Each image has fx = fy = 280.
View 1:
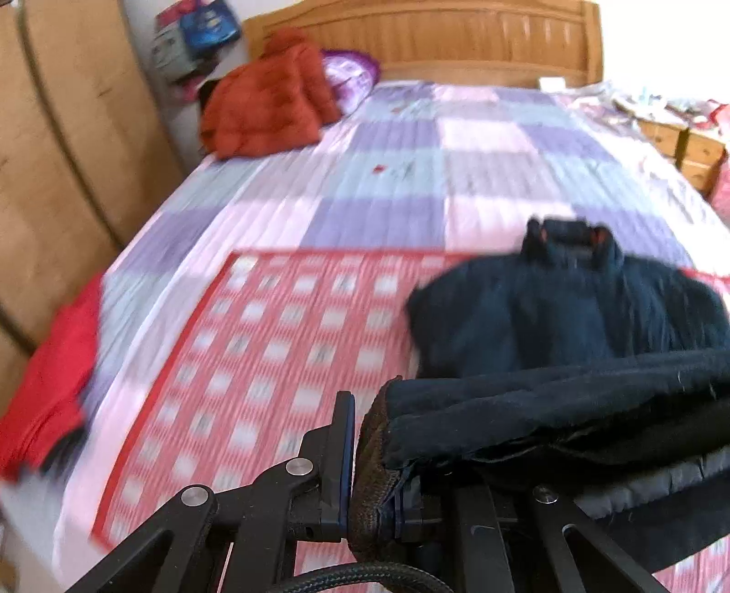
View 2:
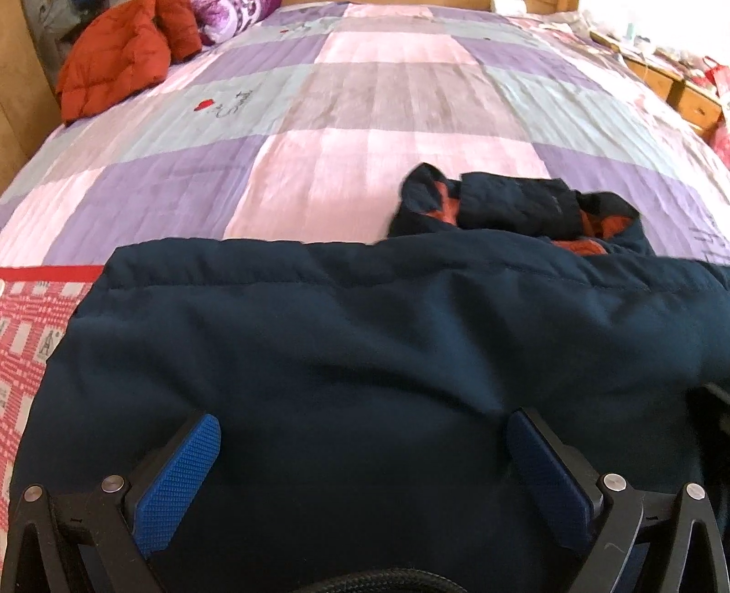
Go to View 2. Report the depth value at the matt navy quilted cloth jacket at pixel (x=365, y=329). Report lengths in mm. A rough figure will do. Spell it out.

one hundred forty-two millimetres

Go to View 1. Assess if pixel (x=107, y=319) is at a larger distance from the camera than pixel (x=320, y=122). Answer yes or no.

no

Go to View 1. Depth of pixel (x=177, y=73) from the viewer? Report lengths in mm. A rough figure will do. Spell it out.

one thousand ninety-seven millimetres

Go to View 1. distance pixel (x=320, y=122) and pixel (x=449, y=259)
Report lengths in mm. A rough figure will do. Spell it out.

seven hundred ninety-nine millimetres

